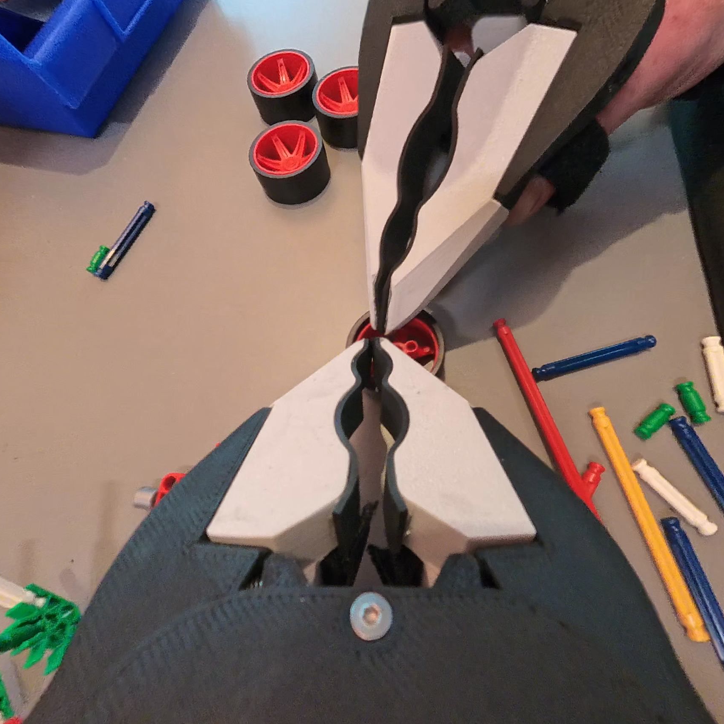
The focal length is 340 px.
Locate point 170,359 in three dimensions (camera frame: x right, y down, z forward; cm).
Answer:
(-10.2, 0.0, 18.7)

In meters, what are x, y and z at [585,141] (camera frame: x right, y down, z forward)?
(0.074, -0.072, 0.113)

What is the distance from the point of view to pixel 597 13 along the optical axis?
8.6cm

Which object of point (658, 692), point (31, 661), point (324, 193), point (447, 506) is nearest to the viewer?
point (658, 692)

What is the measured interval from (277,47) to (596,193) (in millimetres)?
244

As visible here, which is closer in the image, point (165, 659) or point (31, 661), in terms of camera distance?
point (165, 659)

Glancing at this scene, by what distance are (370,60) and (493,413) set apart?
14.5cm

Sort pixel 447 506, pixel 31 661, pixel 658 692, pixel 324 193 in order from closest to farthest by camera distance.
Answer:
pixel 658 692 → pixel 447 506 → pixel 31 661 → pixel 324 193

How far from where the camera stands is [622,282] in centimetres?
16.5

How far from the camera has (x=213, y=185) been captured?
0.23 meters

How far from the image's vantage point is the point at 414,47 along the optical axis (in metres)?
0.12

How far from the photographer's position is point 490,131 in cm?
10.4

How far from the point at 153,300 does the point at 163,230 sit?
4.8cm

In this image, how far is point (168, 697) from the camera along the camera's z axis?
0.04m

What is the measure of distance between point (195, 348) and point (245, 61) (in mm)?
223

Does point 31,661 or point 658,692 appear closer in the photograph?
point 658,692

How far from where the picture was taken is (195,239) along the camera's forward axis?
213 millimetres

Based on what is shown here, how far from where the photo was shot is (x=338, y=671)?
0.138 feet

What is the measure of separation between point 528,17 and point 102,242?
0.24 m

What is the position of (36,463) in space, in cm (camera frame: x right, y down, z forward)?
(-16.4, 5.2, 17.7)

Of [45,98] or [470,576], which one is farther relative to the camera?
[45,98]

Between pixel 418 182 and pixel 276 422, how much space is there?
0.344ft

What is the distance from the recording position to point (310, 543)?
6.7 centimetres
